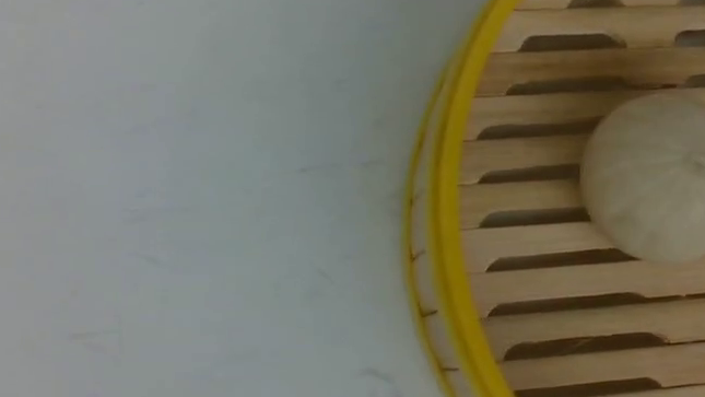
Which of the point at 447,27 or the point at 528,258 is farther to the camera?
the point at 447,27

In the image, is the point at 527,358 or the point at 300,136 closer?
the point at 527,358

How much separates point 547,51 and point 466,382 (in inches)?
4.42

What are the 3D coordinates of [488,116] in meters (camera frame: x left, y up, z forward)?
(-0.042, 0.026, 0.305)

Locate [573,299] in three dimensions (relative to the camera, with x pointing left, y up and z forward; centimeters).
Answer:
(-6.8, -3.1, 29.9)

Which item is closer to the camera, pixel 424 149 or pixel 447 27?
pixel 424 149

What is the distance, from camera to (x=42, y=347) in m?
0.31

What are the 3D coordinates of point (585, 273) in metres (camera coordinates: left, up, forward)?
(-0.071, -0.023, 0.298)

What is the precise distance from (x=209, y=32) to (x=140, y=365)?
109 mm

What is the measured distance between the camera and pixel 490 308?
11.49 inches

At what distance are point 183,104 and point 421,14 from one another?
85 millimetres

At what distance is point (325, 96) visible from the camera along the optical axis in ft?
1.08

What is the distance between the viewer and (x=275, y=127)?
1.071 feet

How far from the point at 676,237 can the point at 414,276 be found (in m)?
0.08

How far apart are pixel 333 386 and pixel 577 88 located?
4.85 inches

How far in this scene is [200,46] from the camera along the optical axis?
0.33 meters

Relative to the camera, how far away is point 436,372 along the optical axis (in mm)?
310

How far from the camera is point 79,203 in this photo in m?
0.32

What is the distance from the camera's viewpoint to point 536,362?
0.952 feet

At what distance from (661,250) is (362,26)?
0.13m

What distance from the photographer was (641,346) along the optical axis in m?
0.30
